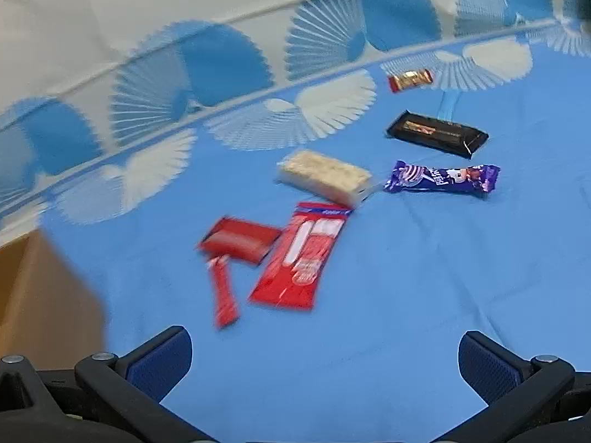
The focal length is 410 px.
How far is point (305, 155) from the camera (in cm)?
48.1
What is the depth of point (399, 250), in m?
0.383
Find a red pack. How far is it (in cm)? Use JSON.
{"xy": [239, 238], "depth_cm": 43.0}
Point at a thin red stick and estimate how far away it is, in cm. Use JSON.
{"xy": [225, 290], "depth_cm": 38.9}
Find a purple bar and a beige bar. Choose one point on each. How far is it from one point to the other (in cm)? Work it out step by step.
Purple bar: at (443, 177), depth ≈ 41.0 cm
Beige bar: at (324, 174), depth ≈ 44.9 cm
Offset in the image plane ≈ 12.2 cm
Depth offset = 44.9 - 41.0 = 3.9 cm
Straight-line distance = √(offset in the image plane² + depth offset²) = √(12.2² + 3.9²) = 12.8 cm
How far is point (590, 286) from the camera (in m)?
0.298
